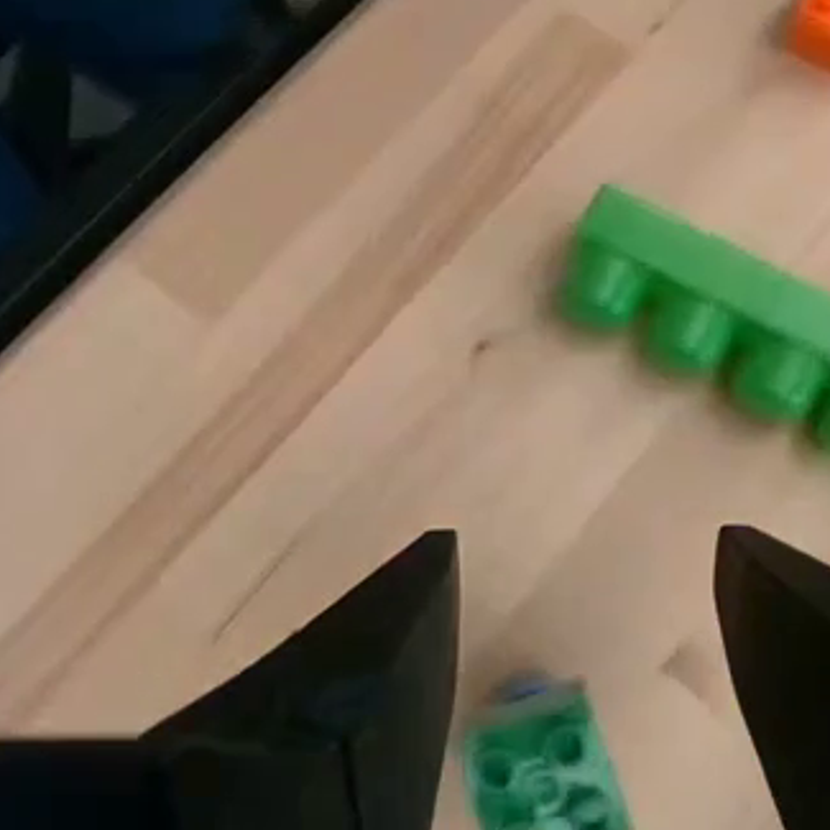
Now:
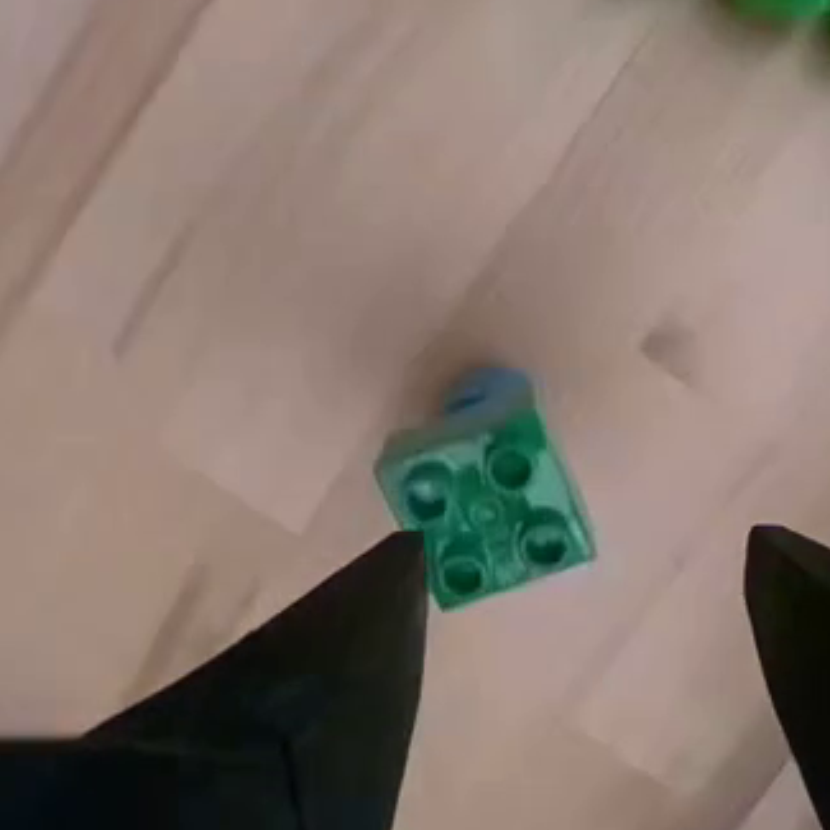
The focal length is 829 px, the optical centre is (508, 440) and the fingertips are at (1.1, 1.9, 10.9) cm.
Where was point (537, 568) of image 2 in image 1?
out of view
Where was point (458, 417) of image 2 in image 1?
[520, 705]
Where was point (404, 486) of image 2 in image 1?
[477, 754]
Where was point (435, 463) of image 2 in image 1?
[504, 738]
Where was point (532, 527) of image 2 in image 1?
[580, 803]
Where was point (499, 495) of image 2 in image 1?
[554, 771]
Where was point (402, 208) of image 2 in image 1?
[473, 536]
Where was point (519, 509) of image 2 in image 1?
[571, 785]
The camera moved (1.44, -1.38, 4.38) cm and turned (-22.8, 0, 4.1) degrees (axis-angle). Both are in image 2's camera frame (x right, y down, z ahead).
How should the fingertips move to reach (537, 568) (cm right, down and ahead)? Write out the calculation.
In image 1: out of view, so can't triangulate
Depth by eye ≈ 15.0 cm
Right of the camera = (x - centre x) × depth / focal length = (537 - 508) × 15.0 / 829 = 0.5 cm
Down from the camera = (y - centre y) × depth / focal length = (568 - 440) × 15.0 / 829 = 2.3 cm
From the fingertips = (right, down, depth) - fingertips = (0.5, 2.3, 15.0) - (1.1, 1.9, 10.9) = (-0.6, 0.4, 4.1) cm
If I closed now, would that point be between the fingertips? no
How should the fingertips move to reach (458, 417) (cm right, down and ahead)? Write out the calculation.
In image 1: (520, 705)
Lens distortion: small
Corrected for the turn = (520, 705) rotated by (22.8, 0, -4.1) degrees = (526, 365)
Shift in x = 526 - 458 = 68 px
Pixels from centre = 526 - 508 = 18 px
Depth = (focal length × move right - pixels from centre × move ahead) / shift = (829 × 1.44 - 18 × 4.38) / 68 = (1193.76 - 78.84) / 68 = 1114.92 / 68 = 16.4 cm
Right of the camera = (x - centre x) × depth / focal length = (458 - 508) × 16.4 / 829 = -1.0 cm
Down from the camera = (y - centre y) × depth / focal length = (417 - 440) × 16.4 / 829 = -0.5 cm
From the fingertips = (right, down, depth) - fingertips = (-1.0, -0.5, 16.4) - (1.1, 1.9, 10.9) = (-2.1, -2.4, 5.5) cm
If I closed now, would that point be between the fingertips? no
